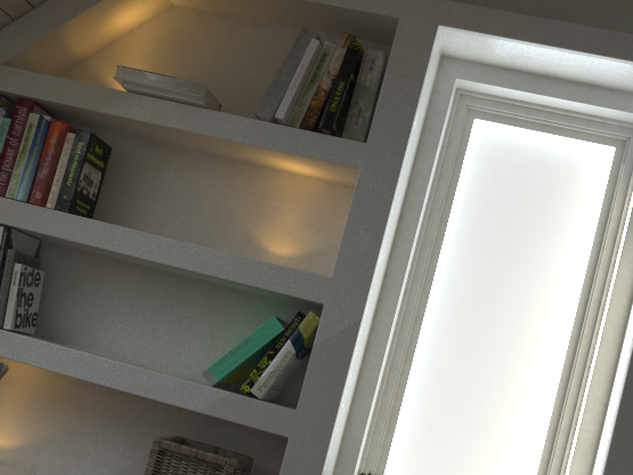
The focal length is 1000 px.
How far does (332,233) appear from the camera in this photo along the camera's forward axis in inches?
102

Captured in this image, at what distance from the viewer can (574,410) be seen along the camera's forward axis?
250 centimetres

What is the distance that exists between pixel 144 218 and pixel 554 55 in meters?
1.12

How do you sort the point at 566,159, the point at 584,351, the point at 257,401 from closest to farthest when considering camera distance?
the point at 257,401 < the point at 584,351 < the point at 566,159

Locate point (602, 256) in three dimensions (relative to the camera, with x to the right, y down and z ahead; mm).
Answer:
(725, 49, 2555)

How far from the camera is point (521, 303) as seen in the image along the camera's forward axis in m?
2.64

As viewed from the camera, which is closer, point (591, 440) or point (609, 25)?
point (591, 440)

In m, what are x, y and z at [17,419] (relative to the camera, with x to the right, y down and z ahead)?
(-0.79, 0.48, 2.63)

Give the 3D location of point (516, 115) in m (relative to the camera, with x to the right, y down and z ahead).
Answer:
(0.52, -0.32, 2.66)

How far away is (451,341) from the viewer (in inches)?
104

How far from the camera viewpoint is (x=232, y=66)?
107 inches

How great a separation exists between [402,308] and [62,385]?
36.1 inches

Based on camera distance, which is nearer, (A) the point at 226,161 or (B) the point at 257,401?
(B) the point at 257,401

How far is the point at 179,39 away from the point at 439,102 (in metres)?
0.73

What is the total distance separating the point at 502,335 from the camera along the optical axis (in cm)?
263

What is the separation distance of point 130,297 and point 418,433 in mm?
838

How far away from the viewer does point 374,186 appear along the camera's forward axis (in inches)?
93.9

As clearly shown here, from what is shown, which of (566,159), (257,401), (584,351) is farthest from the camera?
(566,159)

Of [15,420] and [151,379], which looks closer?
[151,379]

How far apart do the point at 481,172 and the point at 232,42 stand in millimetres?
757

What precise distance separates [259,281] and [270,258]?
0.22 metres

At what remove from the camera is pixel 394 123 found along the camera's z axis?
240 cm

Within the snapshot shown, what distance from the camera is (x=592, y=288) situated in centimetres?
255
